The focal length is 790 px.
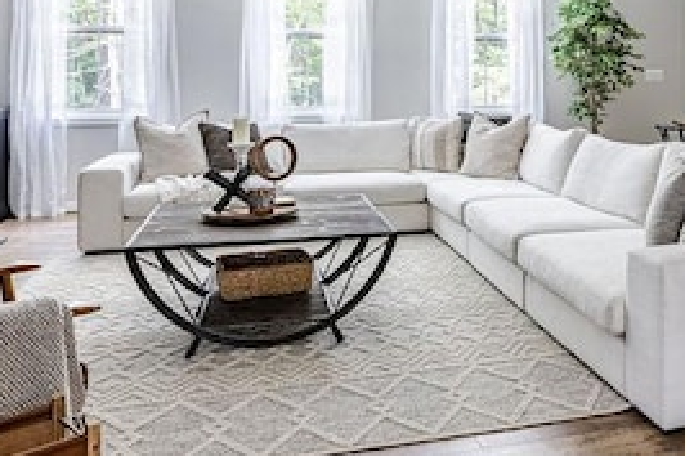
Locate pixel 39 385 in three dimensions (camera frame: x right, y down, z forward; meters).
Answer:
(-0.65, 0.33, 2.03)

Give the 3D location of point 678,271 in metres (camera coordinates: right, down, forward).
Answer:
(1.08, 0.15, 2.44)

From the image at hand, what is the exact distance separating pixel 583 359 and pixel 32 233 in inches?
179

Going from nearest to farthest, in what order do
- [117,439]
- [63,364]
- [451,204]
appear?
1. [63,364]
2. [117,439]
3. [451,204]

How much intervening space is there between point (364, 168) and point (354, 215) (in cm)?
235

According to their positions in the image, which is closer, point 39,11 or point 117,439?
point 117,439

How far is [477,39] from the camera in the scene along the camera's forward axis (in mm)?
7423

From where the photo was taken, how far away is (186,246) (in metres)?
3.38

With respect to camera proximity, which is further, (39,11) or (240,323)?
(39,11)

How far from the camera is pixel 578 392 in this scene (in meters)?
2.91

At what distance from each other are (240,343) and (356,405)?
0.80 metres

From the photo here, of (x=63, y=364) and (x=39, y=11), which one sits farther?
(x=39, y=11)

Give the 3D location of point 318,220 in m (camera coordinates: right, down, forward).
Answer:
(-0.09, -0.05, 3.81)

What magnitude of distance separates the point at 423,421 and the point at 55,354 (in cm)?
124

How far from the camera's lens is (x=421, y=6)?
7211 mm

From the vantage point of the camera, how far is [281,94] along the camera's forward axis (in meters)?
7.18

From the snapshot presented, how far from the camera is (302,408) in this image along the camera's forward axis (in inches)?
117

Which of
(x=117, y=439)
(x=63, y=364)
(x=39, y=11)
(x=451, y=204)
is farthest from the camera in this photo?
(x=39, y=11)

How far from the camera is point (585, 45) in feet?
22.6

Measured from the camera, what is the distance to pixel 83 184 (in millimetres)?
5372

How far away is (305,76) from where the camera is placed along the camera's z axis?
725cm

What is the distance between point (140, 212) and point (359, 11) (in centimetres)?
279

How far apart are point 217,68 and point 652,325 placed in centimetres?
535
